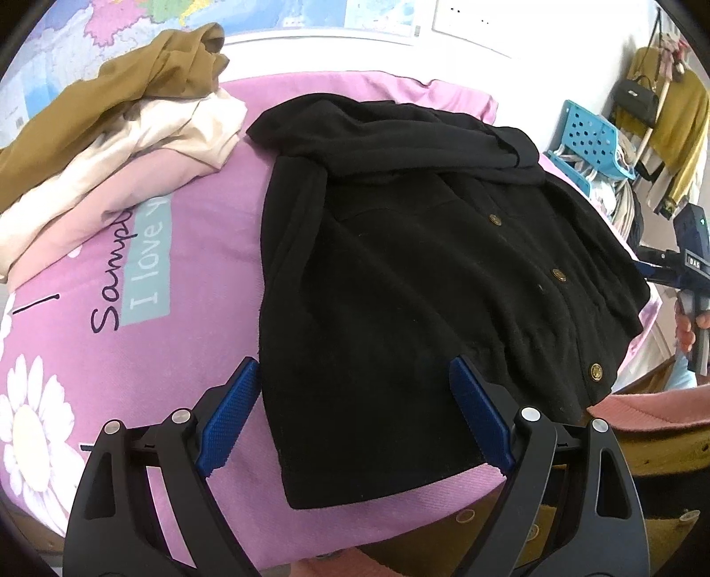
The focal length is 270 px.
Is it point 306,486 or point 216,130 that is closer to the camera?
point 306,486

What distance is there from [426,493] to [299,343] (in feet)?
0.36

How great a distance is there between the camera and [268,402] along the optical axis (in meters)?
0.11

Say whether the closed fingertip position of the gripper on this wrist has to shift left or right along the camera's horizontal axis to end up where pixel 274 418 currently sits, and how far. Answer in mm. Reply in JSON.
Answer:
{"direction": "left", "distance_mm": 35}

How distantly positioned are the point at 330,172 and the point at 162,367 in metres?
0.20

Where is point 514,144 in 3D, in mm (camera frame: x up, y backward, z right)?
(191, -285, 212)

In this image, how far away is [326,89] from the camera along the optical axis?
1.297 ft

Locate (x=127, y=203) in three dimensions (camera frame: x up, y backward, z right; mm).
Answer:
(87, -203, -240)

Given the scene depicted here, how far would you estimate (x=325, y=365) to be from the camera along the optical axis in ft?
0.40

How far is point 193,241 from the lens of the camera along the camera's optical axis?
199 mm

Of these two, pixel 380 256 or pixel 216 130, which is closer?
pixel 380 256

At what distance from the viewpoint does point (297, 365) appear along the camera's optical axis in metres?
0.12

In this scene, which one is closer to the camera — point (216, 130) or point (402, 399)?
point (402, 399)

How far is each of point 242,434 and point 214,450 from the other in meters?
0.07

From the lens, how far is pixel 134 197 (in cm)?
20.6

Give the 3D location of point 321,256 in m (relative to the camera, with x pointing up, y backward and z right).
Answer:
(0.020, -0.177, -0.022)

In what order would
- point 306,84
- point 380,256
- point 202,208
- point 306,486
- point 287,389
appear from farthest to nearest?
point 306,84
point 202,208
point 380,256
point 287,389
point 306,486

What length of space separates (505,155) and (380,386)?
1.040ft

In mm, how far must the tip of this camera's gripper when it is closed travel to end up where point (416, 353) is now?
30

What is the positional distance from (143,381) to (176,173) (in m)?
0.21

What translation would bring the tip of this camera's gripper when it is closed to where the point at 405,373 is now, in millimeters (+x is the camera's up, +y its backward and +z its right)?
(-6, 7, 24)

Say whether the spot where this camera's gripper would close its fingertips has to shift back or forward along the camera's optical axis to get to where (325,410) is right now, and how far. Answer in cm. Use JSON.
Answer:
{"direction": "back", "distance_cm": 2.0}

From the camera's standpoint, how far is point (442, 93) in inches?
17.83

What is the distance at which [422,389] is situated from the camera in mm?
118

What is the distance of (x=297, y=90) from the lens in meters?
0.38

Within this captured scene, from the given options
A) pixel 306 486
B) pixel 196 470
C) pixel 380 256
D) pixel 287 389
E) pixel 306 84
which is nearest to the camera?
pixel 196 470

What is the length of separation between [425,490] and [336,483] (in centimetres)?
6.1
